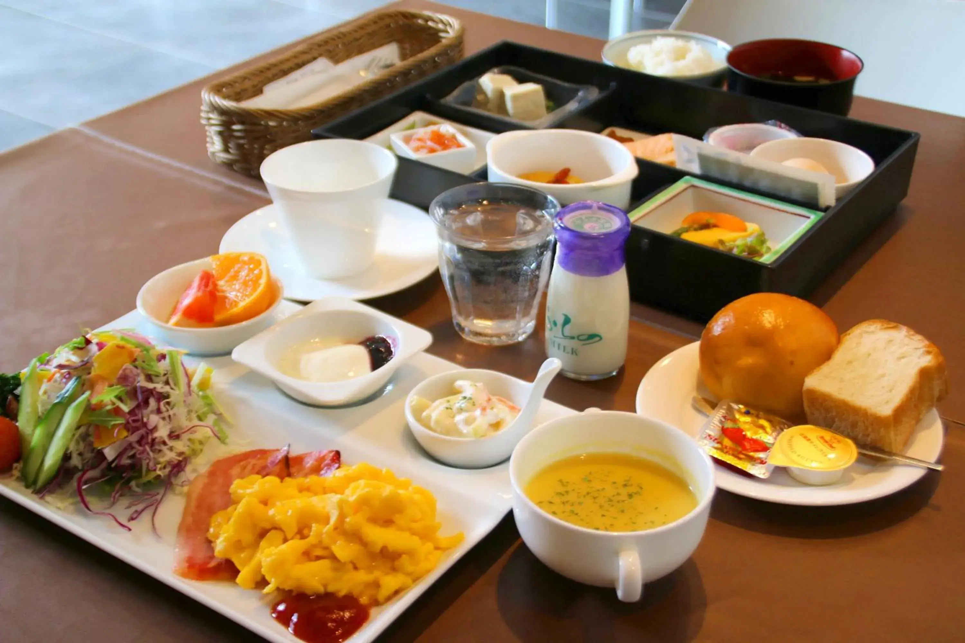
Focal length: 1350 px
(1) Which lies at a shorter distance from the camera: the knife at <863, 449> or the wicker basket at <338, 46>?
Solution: knife
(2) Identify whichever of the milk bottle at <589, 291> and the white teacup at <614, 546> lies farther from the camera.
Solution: milk bottle
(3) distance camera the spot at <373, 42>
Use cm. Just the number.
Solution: 134.7
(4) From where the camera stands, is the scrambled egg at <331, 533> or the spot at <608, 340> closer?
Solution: scrambled egg at <331, 533>
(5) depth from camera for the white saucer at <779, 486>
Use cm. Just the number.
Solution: 77.3
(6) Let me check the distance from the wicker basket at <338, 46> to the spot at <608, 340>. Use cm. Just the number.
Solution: 55.6
